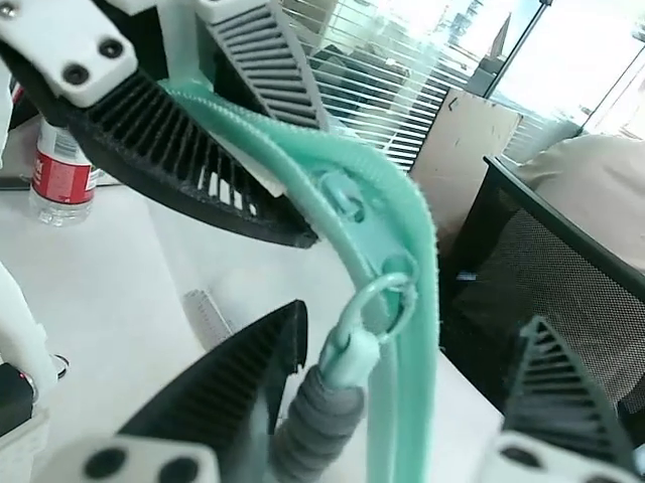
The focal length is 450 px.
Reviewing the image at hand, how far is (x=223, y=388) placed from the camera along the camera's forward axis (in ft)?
0.32

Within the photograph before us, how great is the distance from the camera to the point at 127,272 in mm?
498

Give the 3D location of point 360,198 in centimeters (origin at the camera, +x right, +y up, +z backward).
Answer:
(0.8, 1.2, -13.1)

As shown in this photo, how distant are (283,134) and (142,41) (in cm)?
6.0

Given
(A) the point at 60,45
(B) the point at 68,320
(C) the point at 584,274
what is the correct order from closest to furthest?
(A) the point at 60,45 < (B) the point at 68,320 < (C) the point at 584,274

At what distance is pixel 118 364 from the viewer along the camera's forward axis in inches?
16.01

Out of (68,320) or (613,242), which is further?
(613,242)

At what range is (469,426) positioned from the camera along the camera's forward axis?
0.55m

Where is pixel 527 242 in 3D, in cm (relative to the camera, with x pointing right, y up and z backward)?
(35.4, 0.0, -83.3)

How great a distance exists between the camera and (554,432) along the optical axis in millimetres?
84

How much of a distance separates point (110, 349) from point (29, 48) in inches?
13.98

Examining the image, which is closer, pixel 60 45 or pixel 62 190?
pixel 60 45

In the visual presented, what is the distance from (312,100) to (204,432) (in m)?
0.10

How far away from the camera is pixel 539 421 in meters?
0.09

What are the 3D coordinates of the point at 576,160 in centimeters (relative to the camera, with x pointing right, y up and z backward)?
(43.3, 14.5, -81.4)

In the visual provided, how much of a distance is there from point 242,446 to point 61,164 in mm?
470

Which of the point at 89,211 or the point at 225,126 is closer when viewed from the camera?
the point at 225,126

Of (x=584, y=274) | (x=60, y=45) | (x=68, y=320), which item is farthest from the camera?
(x=584, y=274)

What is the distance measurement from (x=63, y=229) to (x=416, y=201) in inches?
19.46

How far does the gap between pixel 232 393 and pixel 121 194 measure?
0.57 m

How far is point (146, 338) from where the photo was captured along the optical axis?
0.44 m

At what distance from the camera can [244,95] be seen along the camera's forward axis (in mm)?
144

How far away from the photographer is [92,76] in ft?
0.40
